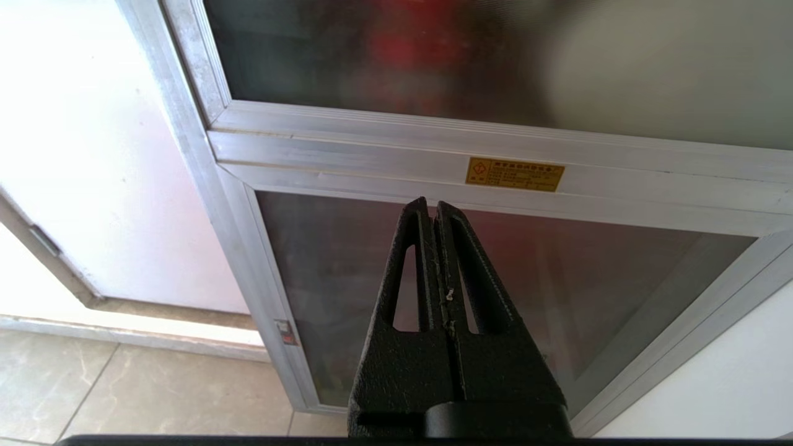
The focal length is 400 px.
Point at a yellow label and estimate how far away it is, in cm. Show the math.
Pixel: (491, 172)
Endpoints: (467, 170), (560, 179)
Size in pixels = √((560 − 467)² + (179 − 170)²) = 93 px
Actual size ≈ 9.0 cm
Depth = focal length × actual size ÷ size in pixels = 400 × 9.0 ÷ 93 = 38.7 cm
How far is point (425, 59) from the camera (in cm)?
33.0
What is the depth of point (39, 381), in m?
1.144
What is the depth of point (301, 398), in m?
0.889
